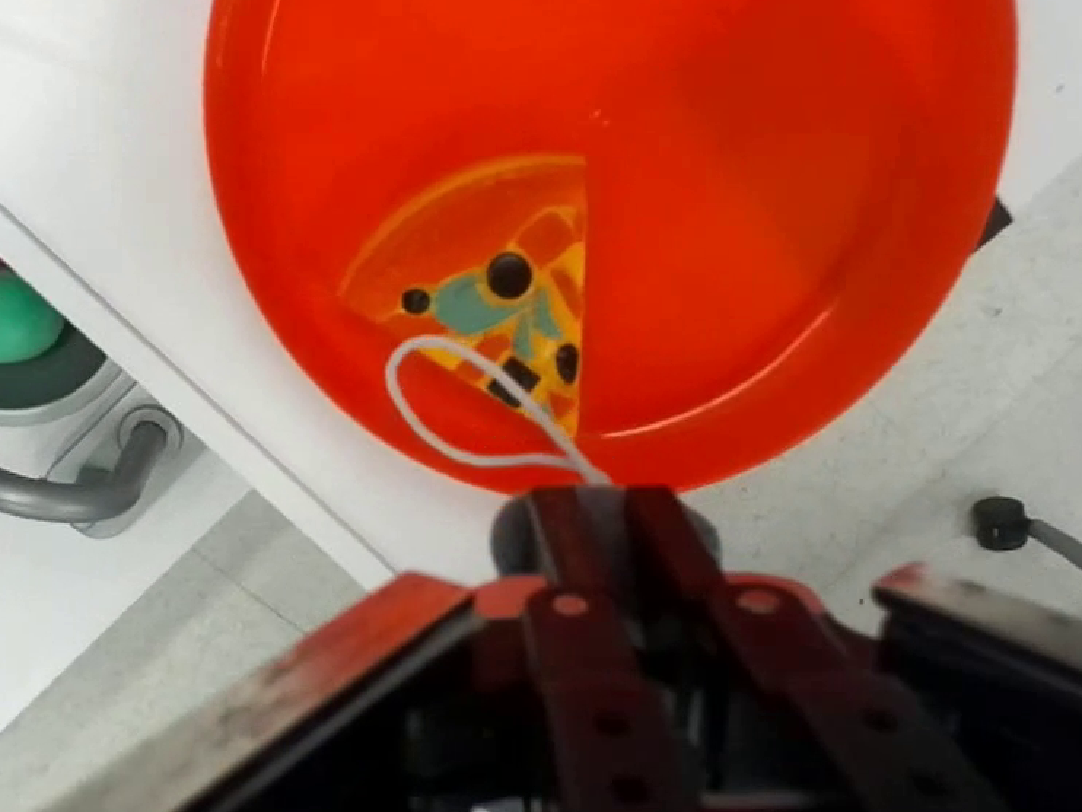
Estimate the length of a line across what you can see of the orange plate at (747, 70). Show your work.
Actual size ≈ 17.5 cm
Opposite edges: (220, 207), (990, 207)
Size in pixels = 990 - 220 = 770 px
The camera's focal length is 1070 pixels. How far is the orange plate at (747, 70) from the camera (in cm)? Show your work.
Depth = focal length × actual size / size in pixels = 1070 × 17.5 / 770 = 24.3 cm
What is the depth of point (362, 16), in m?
0.247
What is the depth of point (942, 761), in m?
0.092
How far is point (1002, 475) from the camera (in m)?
1.162
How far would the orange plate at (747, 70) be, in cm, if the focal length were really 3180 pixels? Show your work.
Depth = focal length × actual size / size in pixels = 3180 × 17.5 / 770 = 72.3 cm
